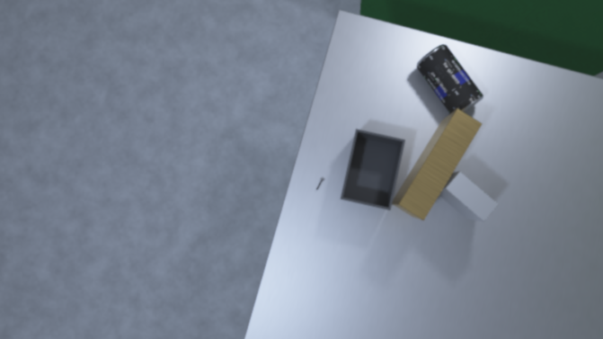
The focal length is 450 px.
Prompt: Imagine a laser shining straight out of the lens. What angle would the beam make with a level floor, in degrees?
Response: 83

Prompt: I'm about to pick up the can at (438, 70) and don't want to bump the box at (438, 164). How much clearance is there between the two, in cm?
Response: 1.0

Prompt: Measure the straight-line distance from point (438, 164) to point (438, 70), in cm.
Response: 18.0

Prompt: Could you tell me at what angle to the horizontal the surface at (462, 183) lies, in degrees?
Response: 0

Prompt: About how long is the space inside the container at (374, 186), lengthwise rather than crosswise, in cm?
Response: 11.4

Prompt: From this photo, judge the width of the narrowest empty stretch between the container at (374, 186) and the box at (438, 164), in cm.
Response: 0.5

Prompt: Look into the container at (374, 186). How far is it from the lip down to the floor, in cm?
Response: 7.2

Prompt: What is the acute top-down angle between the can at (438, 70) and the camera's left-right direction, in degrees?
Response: 56

